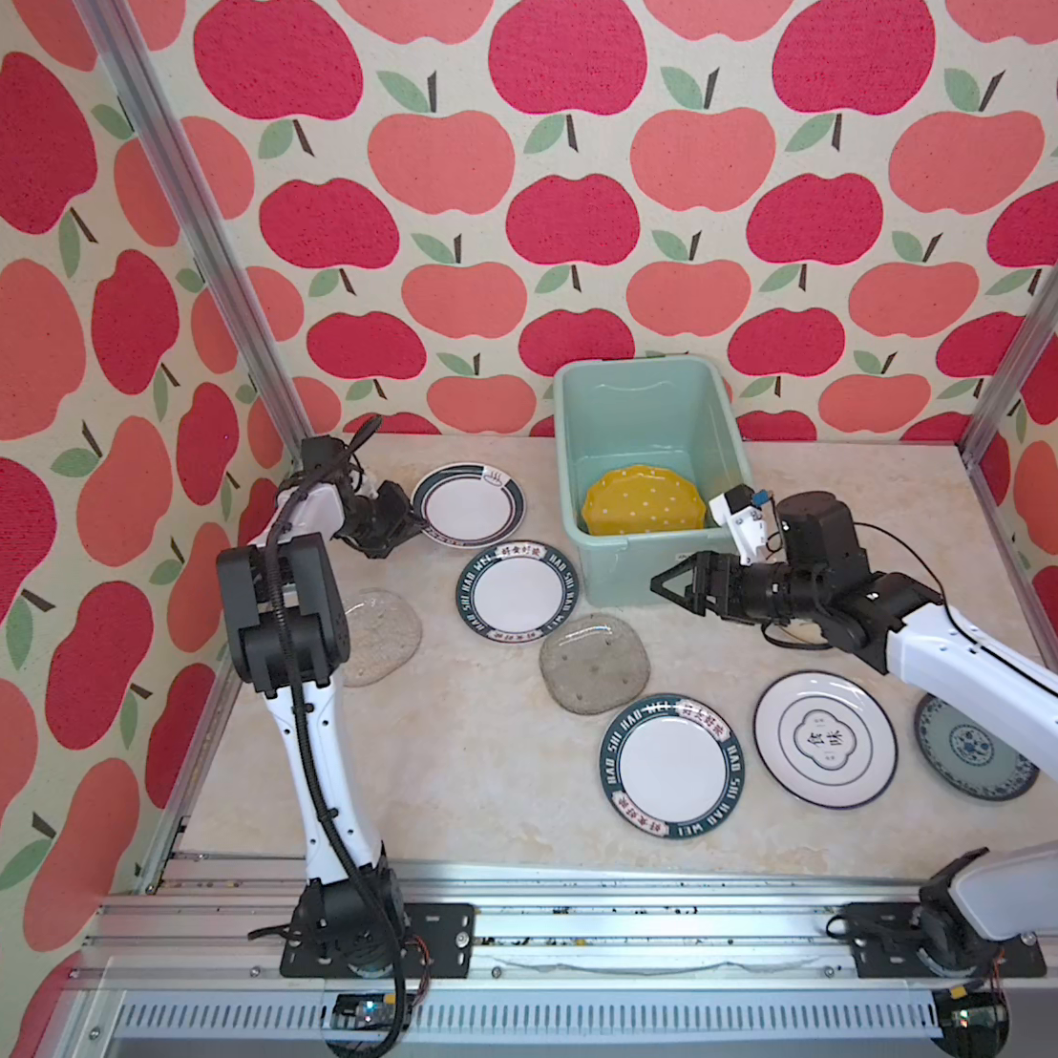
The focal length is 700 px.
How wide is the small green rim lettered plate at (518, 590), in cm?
18.1
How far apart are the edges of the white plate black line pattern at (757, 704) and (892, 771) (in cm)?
17.8
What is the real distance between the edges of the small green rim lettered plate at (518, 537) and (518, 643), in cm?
17.1
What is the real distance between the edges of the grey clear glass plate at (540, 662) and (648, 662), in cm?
14.9
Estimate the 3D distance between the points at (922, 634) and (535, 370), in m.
0.779
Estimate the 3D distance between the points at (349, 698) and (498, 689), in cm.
19.9
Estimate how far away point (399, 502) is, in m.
0.990
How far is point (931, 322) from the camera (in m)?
1.090
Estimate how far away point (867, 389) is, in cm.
118.6
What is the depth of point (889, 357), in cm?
114.4
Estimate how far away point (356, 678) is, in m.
0.956
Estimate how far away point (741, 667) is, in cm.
96.6
